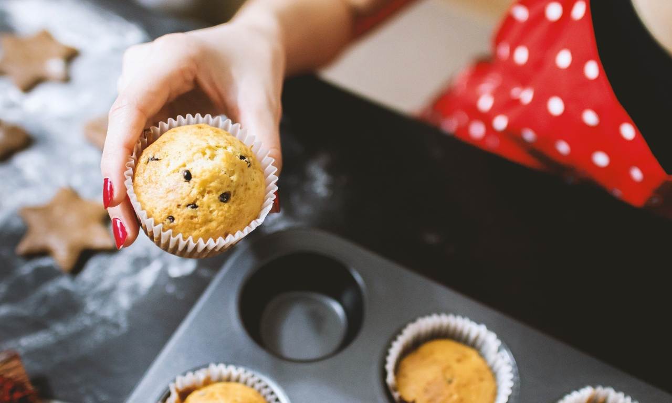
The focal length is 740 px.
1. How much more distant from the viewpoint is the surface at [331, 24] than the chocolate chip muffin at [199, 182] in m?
0.161 m
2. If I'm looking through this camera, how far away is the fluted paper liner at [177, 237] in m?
0.358 m
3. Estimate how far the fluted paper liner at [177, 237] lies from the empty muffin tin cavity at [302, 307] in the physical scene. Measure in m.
0.106 m
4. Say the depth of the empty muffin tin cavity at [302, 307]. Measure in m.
0.435 m
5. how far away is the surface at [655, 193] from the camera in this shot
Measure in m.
0.446 m
